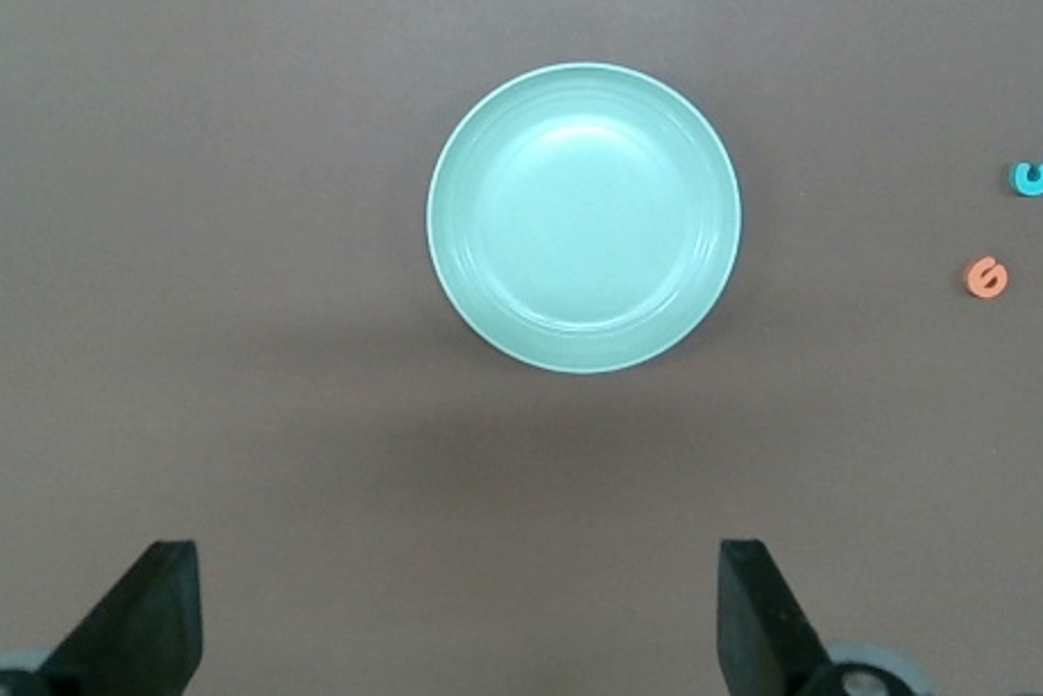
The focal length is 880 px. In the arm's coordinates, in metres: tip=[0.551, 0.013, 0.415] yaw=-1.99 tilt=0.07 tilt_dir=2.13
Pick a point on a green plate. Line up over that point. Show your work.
Green plate: at (583, 218)
Where the gripper would land: (525, 233)
Gap right in the picture ≈ 0.038 m
Gap up in the picture ≈ 0.008 m
Picture right, in the arm's axes = (cos(yaw), sin(yaw)) = (cos(-1.99), sin(-1.99)) = (-0.407, -0.913)
Picture up, in the arm's axes = (-sin(yaw), cos(yaw)) = (0.913, -0.407)
Move = gap right × picture right + gap up × picture up = 0.038 × (-0.407, -0.913) + 0.008 × (0.913, -0.407) = (-0.008, -0.038) m
Target = tip + move = (0.551, 0.013) + (-0.008, -0.038) = (0.543, -0.025) m
Distance to move = √((-0.008)² + (-0.038)²) = 0.039 m
Lined up already (within 0.02 m)? 0.039 ≥ 0.02, so no
